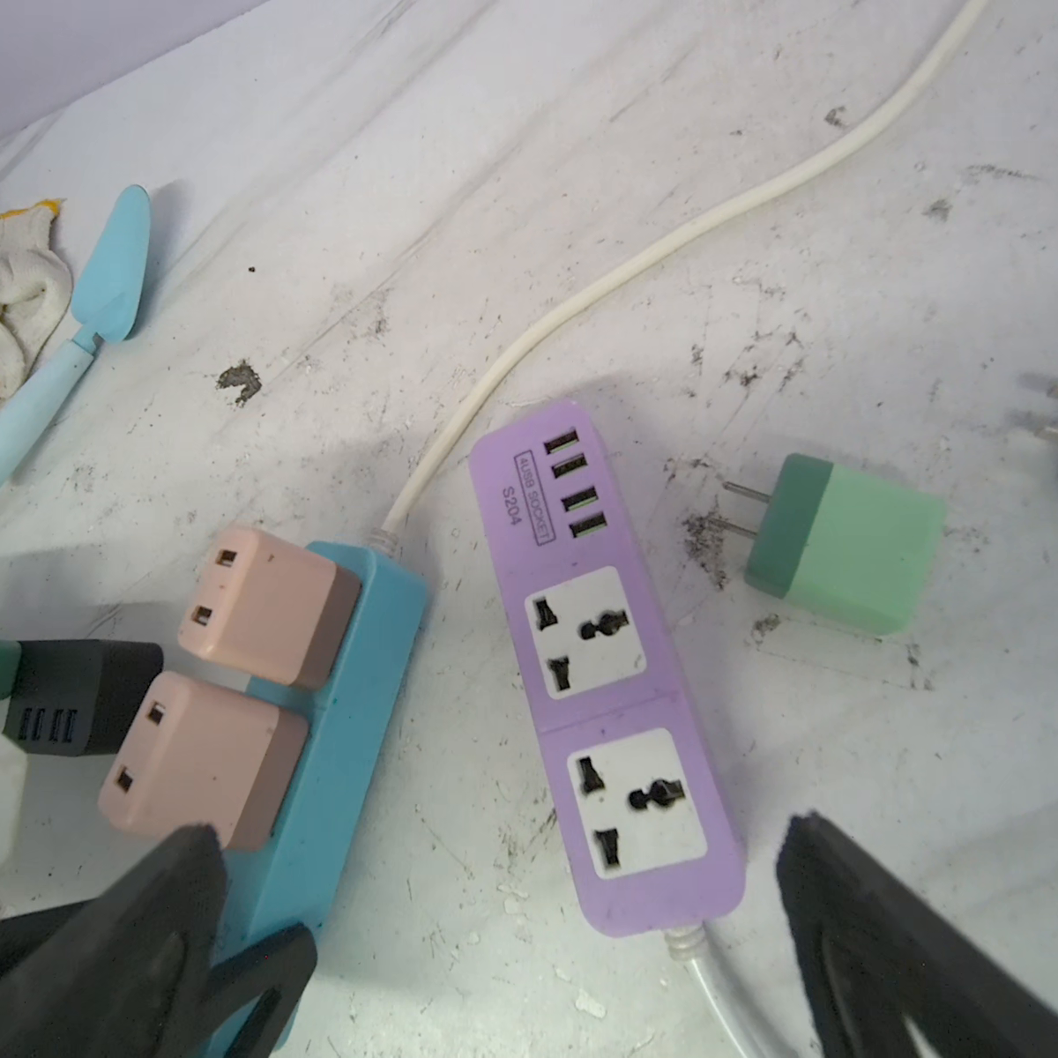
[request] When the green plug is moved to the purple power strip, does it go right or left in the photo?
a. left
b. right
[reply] a. left
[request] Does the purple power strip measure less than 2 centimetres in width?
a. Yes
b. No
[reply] b. No
